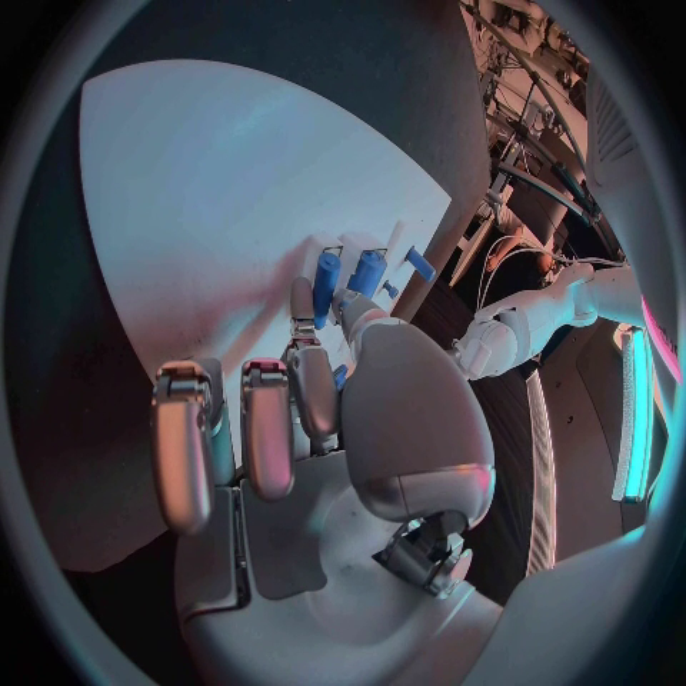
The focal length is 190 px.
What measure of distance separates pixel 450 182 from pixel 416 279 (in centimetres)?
20.9

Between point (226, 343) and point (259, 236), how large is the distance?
0.063m

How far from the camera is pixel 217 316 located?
0.329ft

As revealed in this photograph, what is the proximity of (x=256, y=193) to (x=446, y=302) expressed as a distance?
7.660 feet

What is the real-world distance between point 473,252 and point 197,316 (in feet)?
5.998

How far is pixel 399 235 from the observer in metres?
0.194

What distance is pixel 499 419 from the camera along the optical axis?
131.4cm

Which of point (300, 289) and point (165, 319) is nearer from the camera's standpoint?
point (165, 319)

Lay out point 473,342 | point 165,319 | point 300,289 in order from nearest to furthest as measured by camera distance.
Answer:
point 165,319
point 300,289
point 473,342

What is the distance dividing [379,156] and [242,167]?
97 millimetres

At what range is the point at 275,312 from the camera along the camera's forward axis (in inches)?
5.42

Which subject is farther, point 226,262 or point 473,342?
point 473,342

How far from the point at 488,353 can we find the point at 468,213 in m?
0.340

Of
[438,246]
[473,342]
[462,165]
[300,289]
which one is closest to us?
[300,289]

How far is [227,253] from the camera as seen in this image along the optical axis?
84 mm

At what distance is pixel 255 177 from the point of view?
0.071 meters

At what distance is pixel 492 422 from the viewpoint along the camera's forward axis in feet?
4.140

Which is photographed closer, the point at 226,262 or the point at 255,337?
the point at 226,262

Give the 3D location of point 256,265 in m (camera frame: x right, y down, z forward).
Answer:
(-0.046, -0.035, 0.101)

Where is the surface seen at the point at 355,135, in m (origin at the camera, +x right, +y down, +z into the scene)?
(0.010, -0.099, 0.089)

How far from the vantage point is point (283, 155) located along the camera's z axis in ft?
0.238

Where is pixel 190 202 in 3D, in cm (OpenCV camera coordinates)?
(-5.9, -4.5, 5.6)

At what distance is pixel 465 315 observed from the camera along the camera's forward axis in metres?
1.962
